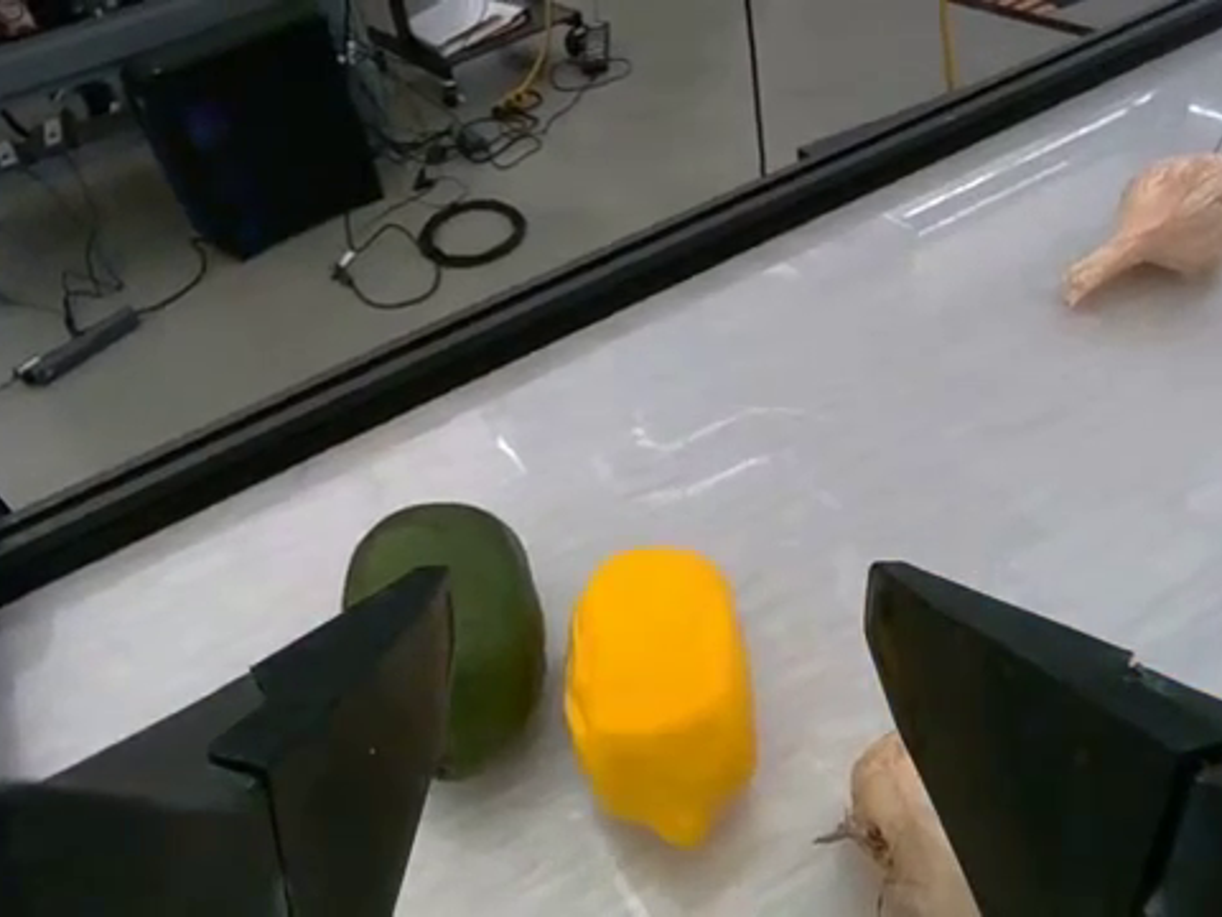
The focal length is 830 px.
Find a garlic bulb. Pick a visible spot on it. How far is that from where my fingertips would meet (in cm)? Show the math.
Where the fingertips would meet: at (656, 611), depth ≈ 11.0 cm
Garlic bulb: at (1192, 199), depth ≈ 27.9 cm
Forward = object depth - fingertip depth = 27.9 - 11.0 = 16.9 cm
Right of the fingertips ≈ 19.9 cm
Down from the fingertips ≈ -11.0 cm
Straight-line distance = √(forward² + right² + down²) = √(16.9² + 19.9² + (-11.0)²) = 28.3 cm
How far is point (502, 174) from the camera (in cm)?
213.0
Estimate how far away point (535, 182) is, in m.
2.080
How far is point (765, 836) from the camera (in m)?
0.187
